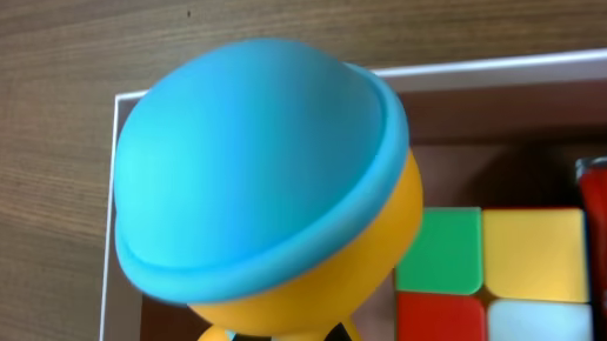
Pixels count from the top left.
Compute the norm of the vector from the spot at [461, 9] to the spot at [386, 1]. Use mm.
Best guess: 34 mm.
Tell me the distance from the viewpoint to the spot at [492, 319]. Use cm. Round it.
It's roughly 11 cm from the lens.
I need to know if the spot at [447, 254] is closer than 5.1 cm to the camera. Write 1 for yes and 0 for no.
0
